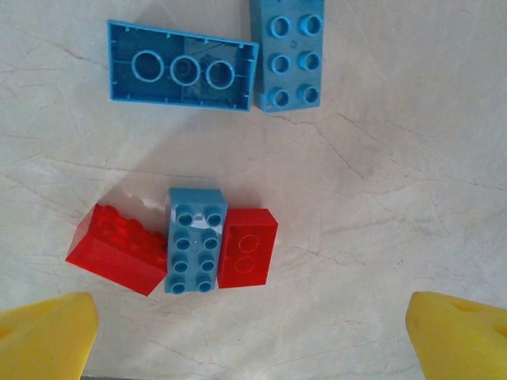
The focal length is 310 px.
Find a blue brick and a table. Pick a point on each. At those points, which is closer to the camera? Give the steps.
Blue brick: at (192, 241), depth ≈ 18.1 cm
Table: at (380, 198), depth ≈ 23.4 cm
Comparison: 18.1 < 23.4
Closer: blue brick
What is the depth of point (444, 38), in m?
0.191
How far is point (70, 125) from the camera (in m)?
0.154
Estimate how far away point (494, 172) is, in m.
0.259
